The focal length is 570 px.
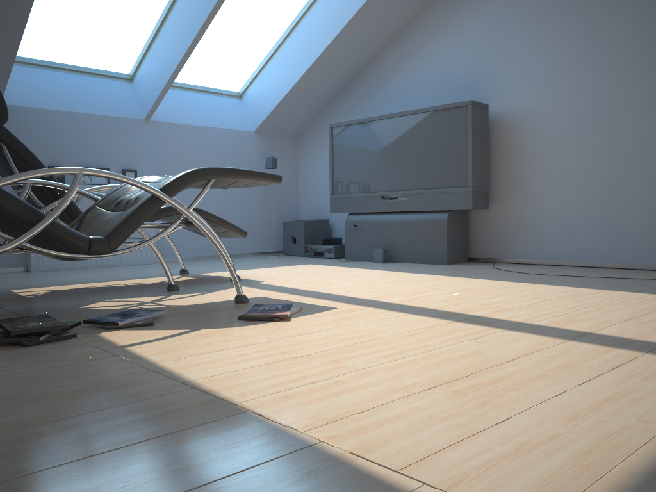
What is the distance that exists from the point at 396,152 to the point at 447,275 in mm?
1711

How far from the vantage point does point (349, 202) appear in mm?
5920

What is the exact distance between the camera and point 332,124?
6.03m

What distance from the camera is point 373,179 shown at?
5.71 meters

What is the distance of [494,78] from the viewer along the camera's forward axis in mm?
5208

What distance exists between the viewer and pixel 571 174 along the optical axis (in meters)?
4.73

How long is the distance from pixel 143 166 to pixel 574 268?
426 centimetres

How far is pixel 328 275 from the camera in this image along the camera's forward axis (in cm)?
434

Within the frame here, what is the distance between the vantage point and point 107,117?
5.67 metres

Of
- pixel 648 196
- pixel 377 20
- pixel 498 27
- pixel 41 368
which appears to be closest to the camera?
pixel 41 368

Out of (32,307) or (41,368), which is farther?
(32,307)

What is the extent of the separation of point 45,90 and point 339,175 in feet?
9.73

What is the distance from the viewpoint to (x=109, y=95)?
5.82m

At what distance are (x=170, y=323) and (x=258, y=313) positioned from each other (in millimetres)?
374

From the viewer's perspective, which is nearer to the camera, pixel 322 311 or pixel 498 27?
pixel 322 311

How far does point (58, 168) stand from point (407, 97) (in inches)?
169

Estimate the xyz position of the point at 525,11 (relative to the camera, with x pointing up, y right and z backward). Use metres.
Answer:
(2.05, 1.73, -4.96)

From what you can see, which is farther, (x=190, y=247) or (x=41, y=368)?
(x=190, y=247)

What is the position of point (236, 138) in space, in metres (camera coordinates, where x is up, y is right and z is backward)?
(1.27, -1.08, -6.69)

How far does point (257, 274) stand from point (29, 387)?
10.0ft

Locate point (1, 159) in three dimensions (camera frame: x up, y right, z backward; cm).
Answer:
(51, -190, -331)

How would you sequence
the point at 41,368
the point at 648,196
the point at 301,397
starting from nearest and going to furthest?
the point at 301,397 → the point at 41,368 → the point at 648,196

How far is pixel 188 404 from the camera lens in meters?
1.34
